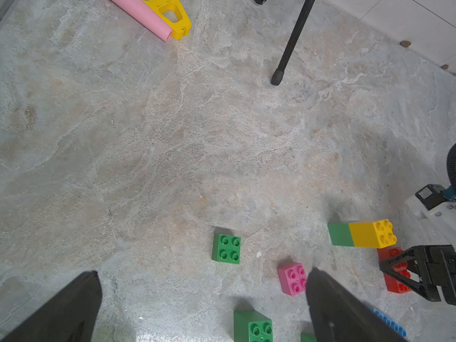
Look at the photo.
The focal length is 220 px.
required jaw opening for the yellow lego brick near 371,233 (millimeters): 35
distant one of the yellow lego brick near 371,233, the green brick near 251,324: yellow lego brick
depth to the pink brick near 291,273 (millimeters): 301
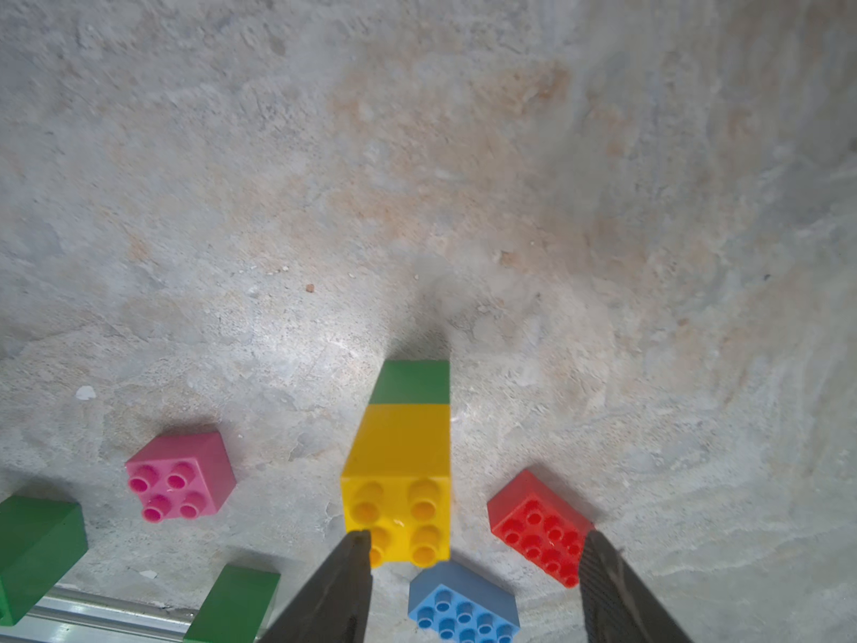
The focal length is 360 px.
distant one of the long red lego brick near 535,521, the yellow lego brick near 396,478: long red lego brick
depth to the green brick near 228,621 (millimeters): 188
